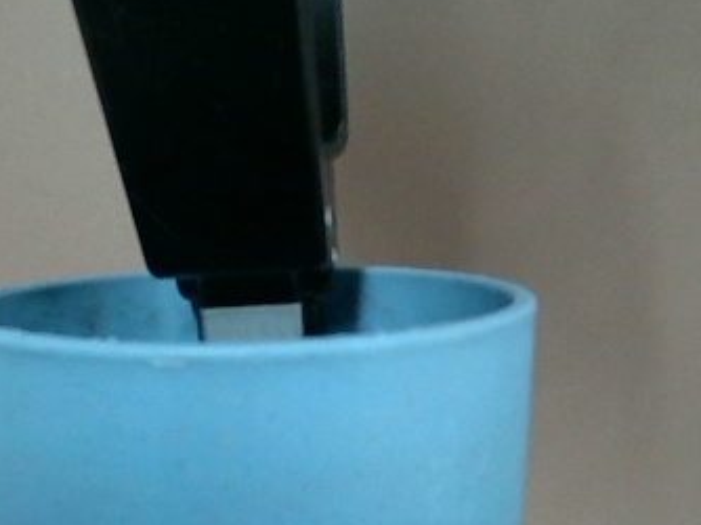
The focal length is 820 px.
- Tell me the distance between point column 45, row 450 and the small light-blue plastic cup @ column 252, row 519. No need to be exact.
- The distance is about 23mm.
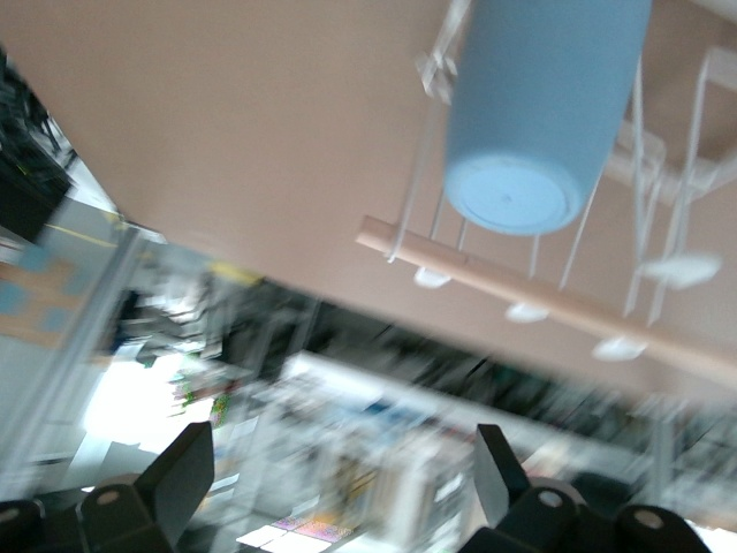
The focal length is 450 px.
- Tell me the distance between point column 234, row 230 and the wooden dowel @ column 541, row 296. No need to be exact.
- The distance is about 590mm.
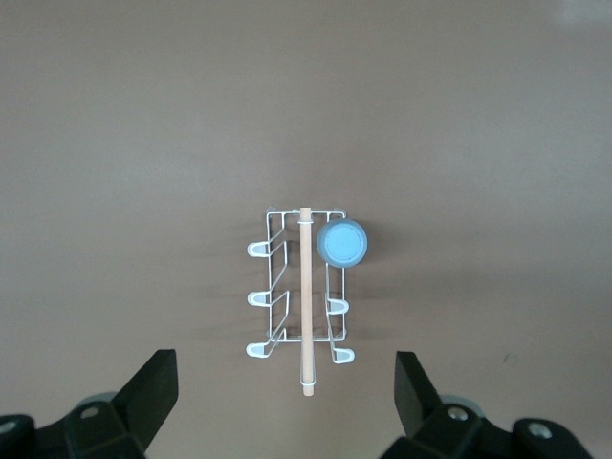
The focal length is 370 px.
- Tell me the distance between point column 58, row 248 and point column 464, row 322. No need to be exact.
- The distance is about 732mm.
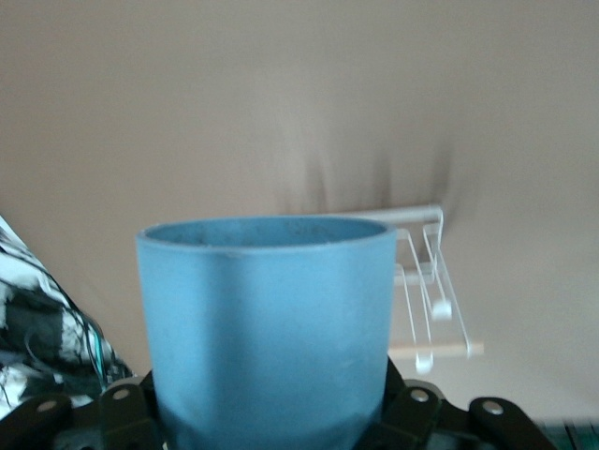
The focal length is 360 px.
- Tell me the distance between point column 342, row 279 and the cup holder @ column 426, row 292. No need to be exact.
- The distance is about 555mm.
